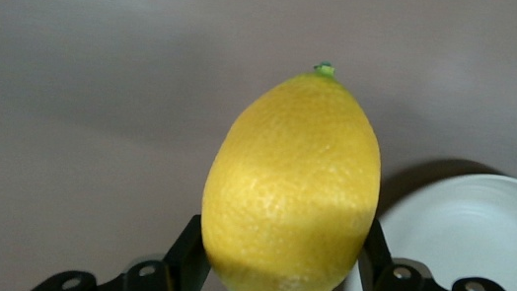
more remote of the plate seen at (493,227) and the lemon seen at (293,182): the plate
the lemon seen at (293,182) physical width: 2.7 inches
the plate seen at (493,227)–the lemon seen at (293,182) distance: 10.1 inches
